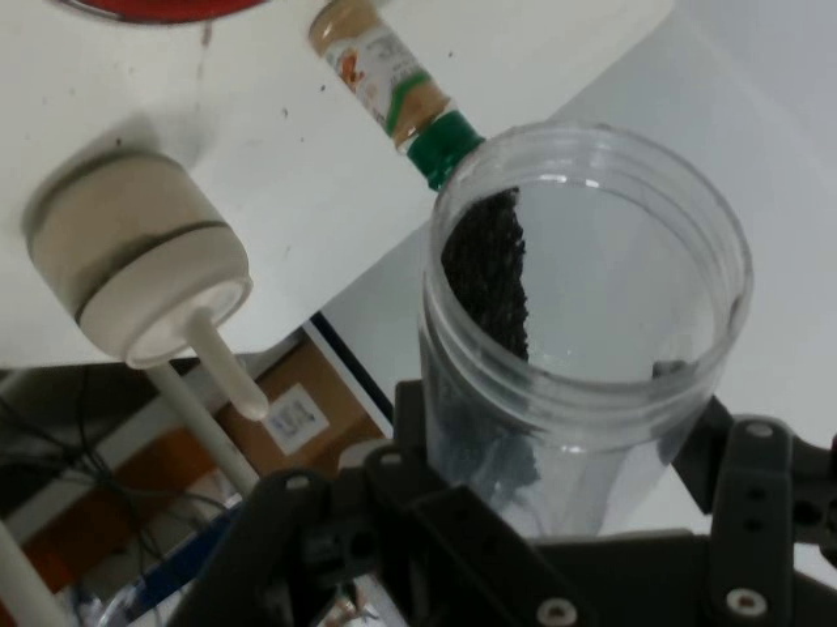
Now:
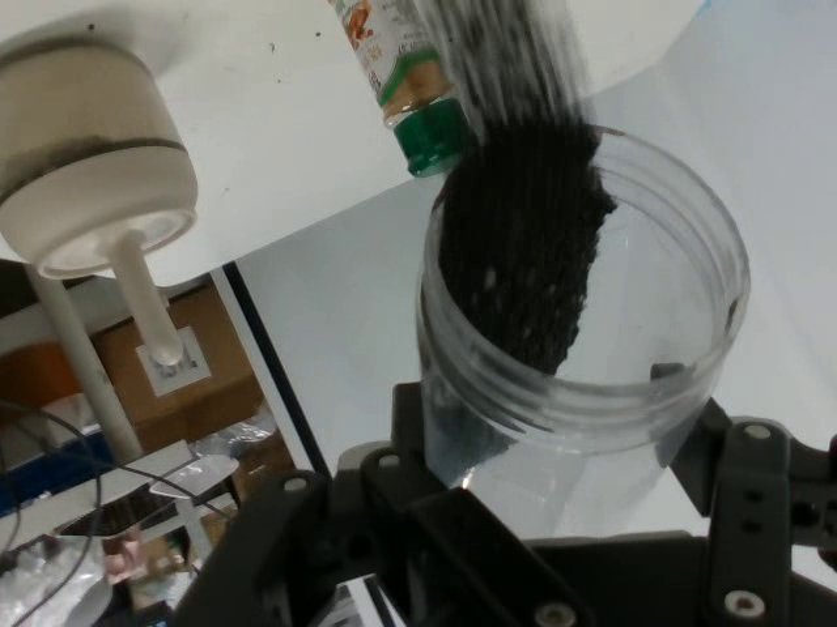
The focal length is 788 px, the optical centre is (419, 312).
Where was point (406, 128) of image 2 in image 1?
[417, 150]
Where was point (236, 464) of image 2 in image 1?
hidden
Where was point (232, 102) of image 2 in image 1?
[265, 170]
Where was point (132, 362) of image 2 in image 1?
[256, 428]
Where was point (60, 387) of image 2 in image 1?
[198, 467]
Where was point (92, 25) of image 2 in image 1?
[119, 139]
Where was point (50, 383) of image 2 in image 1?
[187, 465]
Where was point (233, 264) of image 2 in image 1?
[319, 316]
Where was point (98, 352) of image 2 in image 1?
[222, 425]
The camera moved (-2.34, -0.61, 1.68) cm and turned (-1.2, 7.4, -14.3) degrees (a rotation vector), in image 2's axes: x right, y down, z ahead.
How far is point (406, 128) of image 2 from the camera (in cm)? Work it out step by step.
Same point in image 1: (417, 150)
Lens distortion: small
With the camera's turn undone = (417, 150) rotated by (1.2, -7.4, 14.3) degrees = (358, 124)
Shift in x = 358 − 406 = -48 px
Pixels from centre = 358 − 419 = -61 px
Depth = (focal length × move right − pixels from centre × move ahead) ÷ shift = (788 × (-2.34) − (-61) × 1.68) ÷ (-48) = (-1843.92 − (-102.48)) ÷ (-48) = -1741.44 ÷ (-48) = 36.3 cm
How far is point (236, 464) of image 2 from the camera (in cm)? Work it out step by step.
Same point in image 1: hidden, so can't triangulate
Depth ≈ 167.2 cm
